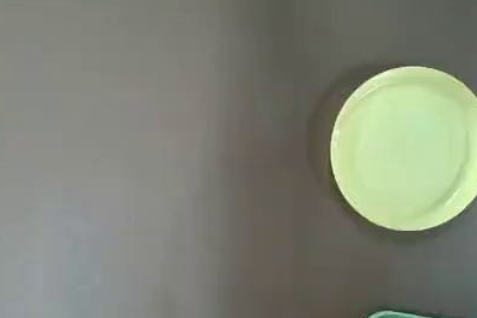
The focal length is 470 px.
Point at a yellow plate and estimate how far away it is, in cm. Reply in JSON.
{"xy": [411, 139], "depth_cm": 53.7}
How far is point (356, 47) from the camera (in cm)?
53.5
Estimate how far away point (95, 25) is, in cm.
52.8
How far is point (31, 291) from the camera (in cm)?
54.2
